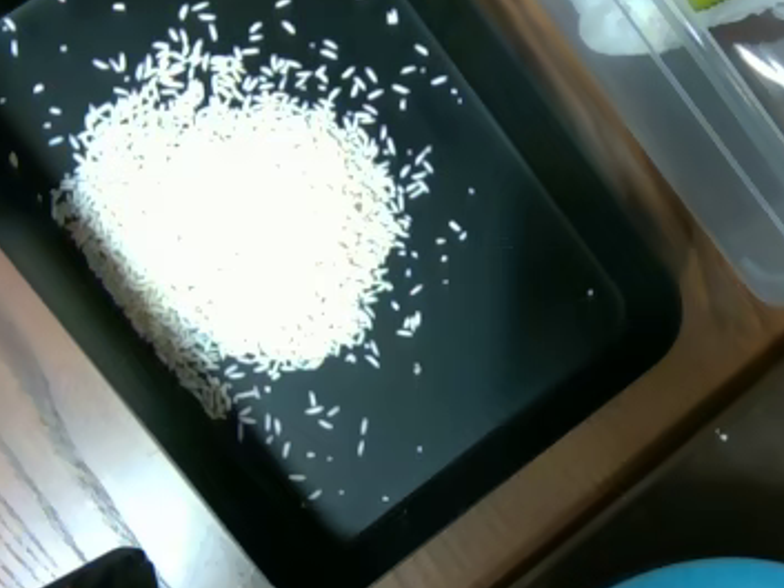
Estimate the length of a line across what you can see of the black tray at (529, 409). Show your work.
Real span ~ 20.6 cm
Edges: (62, 323), (472, 4)
Apparent span = sqrt((472 - 62)**2 + (323 - 4)**2) = 519 px
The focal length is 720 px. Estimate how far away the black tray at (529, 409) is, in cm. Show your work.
Depth = focal length * real span / apparent span = 720 * 20.6 / 519 = 28.6 cm
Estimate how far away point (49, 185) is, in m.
0.281
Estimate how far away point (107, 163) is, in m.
0.283
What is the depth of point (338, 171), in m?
0.295
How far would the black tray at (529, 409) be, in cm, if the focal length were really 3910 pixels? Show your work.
Depth = focal length * real span / apparent span = 3910 * 20.6 / 519 = 155.2 cm
